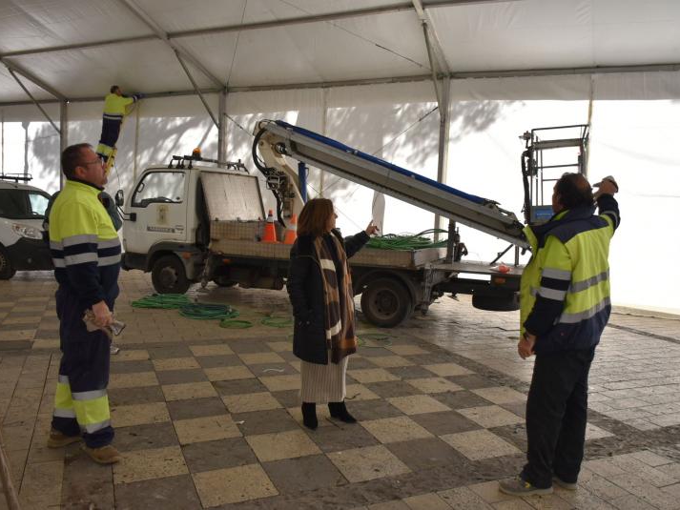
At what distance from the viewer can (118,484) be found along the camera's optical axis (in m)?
3.11

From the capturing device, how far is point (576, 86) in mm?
9470

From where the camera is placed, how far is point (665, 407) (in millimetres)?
4909

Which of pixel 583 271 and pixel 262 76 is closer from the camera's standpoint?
pixel 583 271

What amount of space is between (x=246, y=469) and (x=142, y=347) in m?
3.07

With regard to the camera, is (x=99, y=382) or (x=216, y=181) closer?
(x=99, y=382)

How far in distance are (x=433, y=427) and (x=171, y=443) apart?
1.89 meters

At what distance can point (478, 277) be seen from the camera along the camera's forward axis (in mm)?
8282

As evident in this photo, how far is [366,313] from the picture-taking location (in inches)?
302

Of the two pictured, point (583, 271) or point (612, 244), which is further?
point (612, 244)

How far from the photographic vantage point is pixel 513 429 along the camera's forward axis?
13.9 feet

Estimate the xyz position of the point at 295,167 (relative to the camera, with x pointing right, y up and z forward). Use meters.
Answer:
(-0.88, 1.72, 10.89)

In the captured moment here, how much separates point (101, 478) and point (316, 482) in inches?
48.1

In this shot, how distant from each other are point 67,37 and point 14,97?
6.14 m

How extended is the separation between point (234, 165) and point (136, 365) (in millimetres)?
5235

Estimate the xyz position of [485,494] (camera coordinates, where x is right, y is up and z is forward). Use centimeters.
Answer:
(85, -139, 322)

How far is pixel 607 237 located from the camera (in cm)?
311

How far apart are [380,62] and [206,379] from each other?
7.62 meters

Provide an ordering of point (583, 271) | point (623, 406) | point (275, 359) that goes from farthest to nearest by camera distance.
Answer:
point (275, 359)
point (623, 406)
point (583, 271)

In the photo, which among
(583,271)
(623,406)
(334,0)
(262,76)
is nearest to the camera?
(583,271)

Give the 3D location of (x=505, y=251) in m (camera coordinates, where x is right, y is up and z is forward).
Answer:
(2.28, 0.05, 7.60)

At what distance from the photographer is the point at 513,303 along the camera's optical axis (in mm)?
6945

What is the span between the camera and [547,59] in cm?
939
